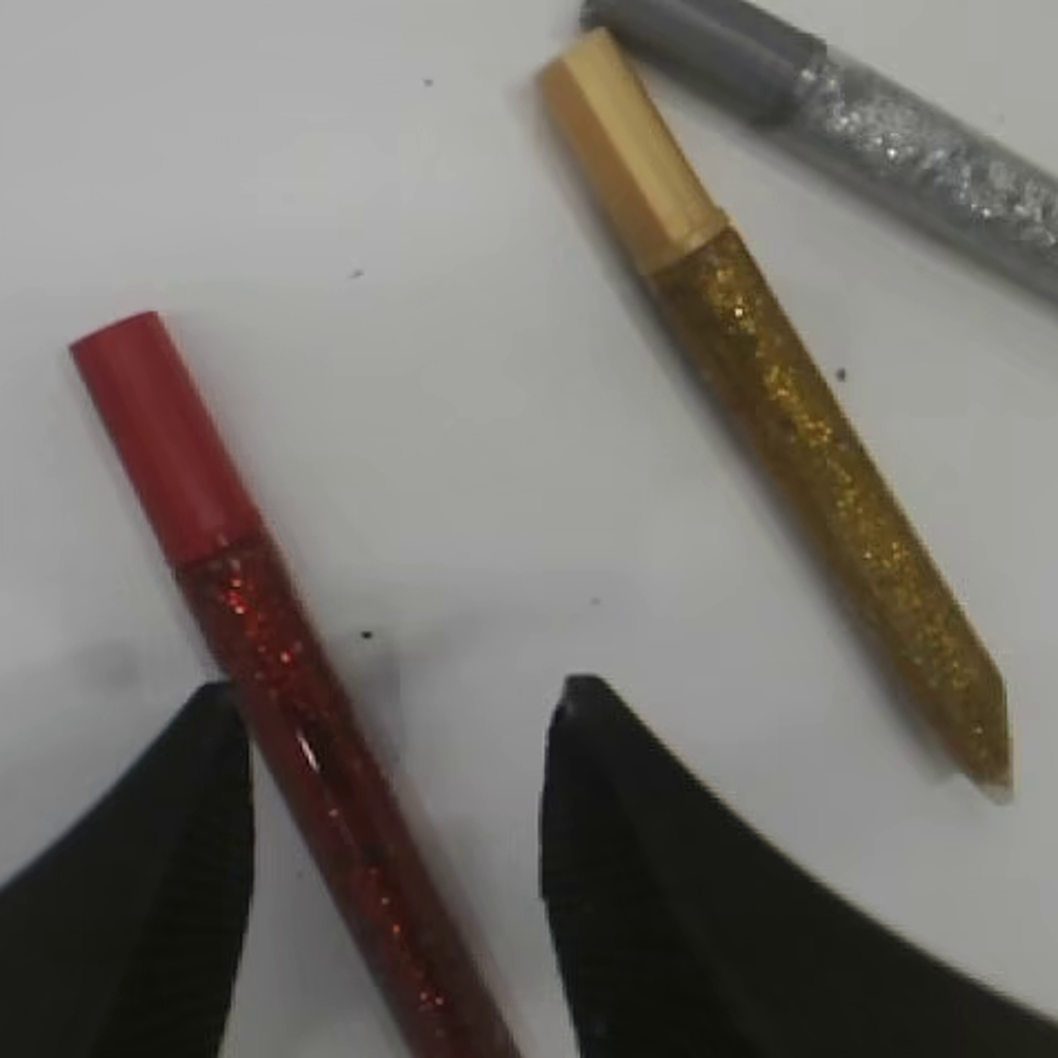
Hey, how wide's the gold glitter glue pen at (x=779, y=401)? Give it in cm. About 1.4 centimetres.
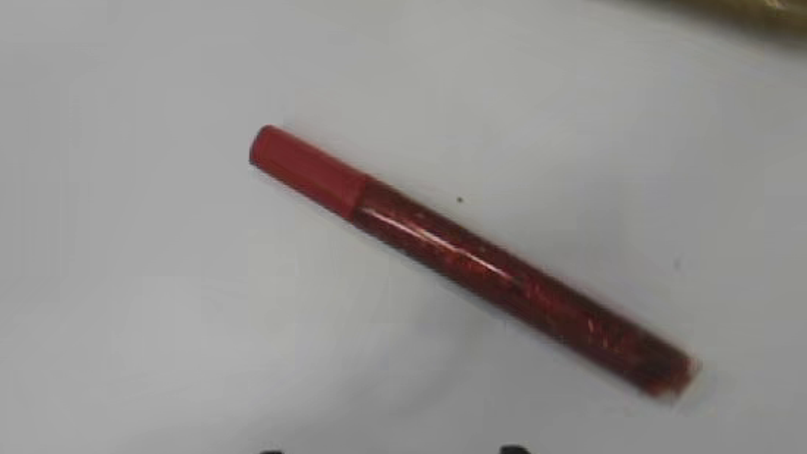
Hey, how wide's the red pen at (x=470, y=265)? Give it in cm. About 1.4 centimetres.
